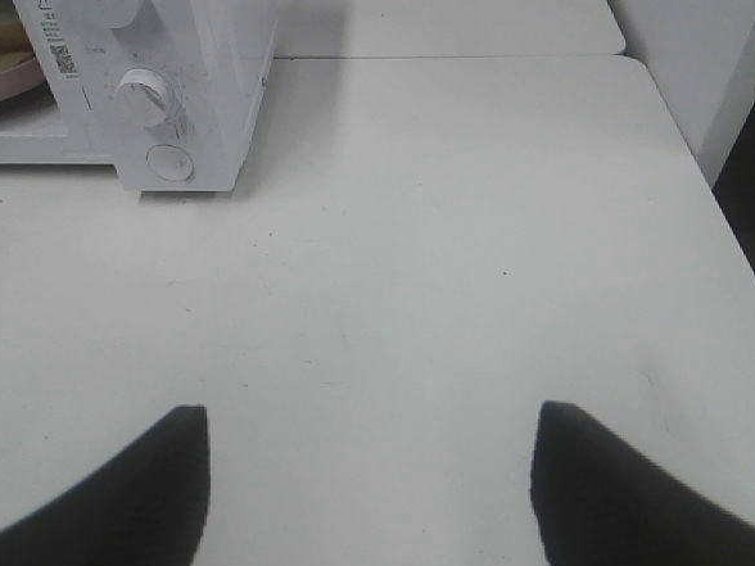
### the microwave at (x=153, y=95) less than 500 mm from the end effector fingertips
True or false?
true

